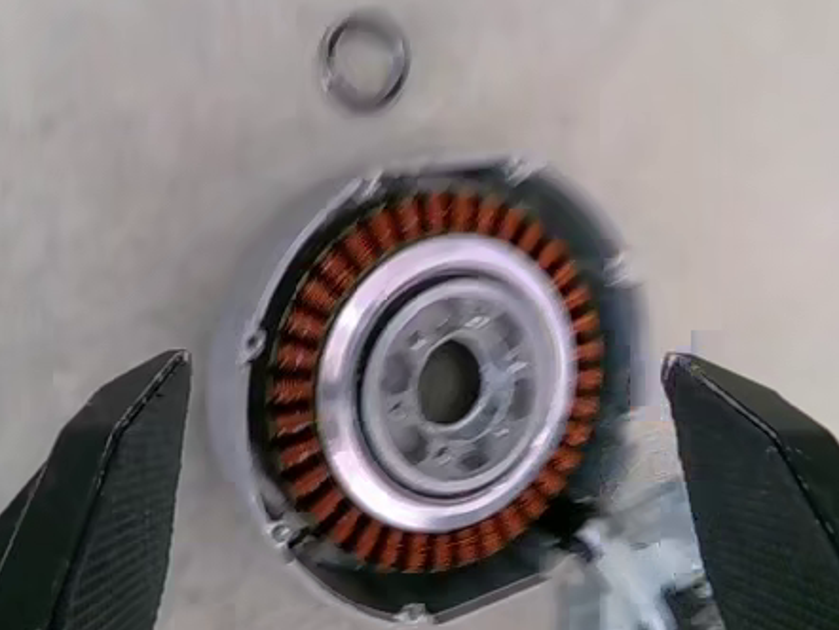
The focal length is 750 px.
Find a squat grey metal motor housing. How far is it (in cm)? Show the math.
Location: (380, 592)
Edge pixels: (415, 164), (437, 620)
Apparent size = √((437 − 415)² + (620 − 164)²) = 457 px
True size ≈ 8.8 cm
Depth = focal length × true size / apparent size = 750 × 8.8 / 457 = 14.4 cm
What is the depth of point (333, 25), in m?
0.16
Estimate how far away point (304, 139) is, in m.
0.15
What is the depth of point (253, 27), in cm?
15.0
